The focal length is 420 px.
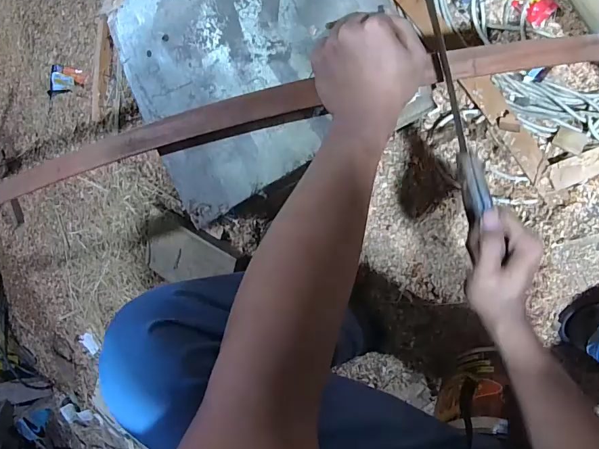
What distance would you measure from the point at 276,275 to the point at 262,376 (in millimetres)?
63

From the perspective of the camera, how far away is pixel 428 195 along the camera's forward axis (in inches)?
23.58

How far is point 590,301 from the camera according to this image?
531 mm

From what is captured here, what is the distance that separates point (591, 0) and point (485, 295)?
382mm

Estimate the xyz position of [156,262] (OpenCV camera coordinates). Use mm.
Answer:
(-285, 77, 786)

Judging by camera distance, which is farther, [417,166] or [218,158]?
[417,166]

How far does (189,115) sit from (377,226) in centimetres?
34.1

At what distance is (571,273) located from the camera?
1.811ft

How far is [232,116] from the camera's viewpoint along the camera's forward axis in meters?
0.432

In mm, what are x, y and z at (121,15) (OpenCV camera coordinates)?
(-248, -251, 456)

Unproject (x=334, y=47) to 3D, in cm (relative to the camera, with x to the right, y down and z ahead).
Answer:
(2.6, -15.8, 35.1)

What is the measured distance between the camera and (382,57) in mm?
336

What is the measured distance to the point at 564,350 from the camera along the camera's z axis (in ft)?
1.874

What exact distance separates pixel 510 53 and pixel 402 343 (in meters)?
0.489

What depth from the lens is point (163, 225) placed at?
0.751 metres

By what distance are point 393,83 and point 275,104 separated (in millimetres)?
131

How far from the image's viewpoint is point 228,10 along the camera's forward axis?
1.387ft

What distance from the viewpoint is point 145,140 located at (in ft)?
1.506

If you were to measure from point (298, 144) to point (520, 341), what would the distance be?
300 millimetres
